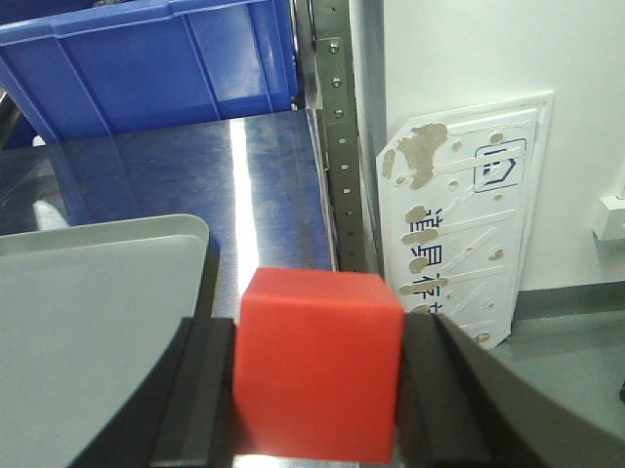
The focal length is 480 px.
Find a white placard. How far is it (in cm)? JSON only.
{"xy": [459, 224], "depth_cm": 97.4}
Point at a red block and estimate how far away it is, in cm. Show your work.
Position in the image: (321, 362)
Edge pixels: (234, 358), (398, 370)
Apparent size = √((398 − 234)² + (370 − 358)²) = 164 px
Real size ≈ 3.2 cm
Depth = focal length × real size ÷ apparent size = 480 × 3.2 ÷ 164 = 9.4 cm
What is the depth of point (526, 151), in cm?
90.1
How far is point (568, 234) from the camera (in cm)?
106.0
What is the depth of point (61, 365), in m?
0.33
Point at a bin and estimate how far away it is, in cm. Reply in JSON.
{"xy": [147, 68], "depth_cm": 55.4}
